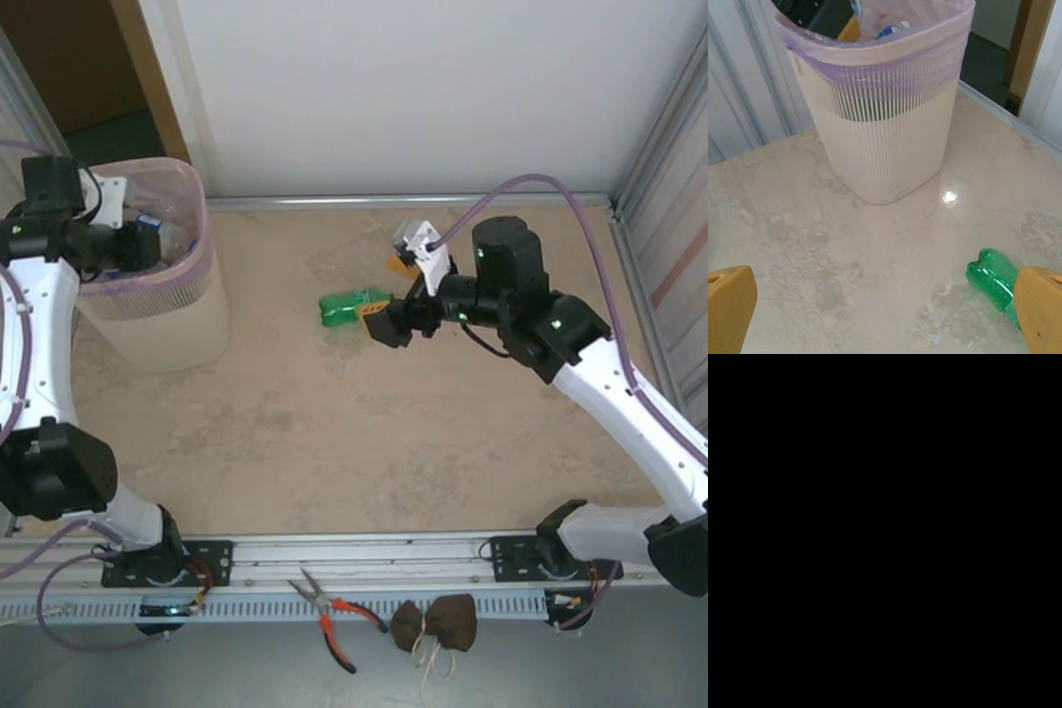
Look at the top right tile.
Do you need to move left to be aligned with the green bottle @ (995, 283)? No.
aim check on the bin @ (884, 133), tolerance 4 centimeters No.
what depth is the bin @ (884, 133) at 39.6 centimeters.
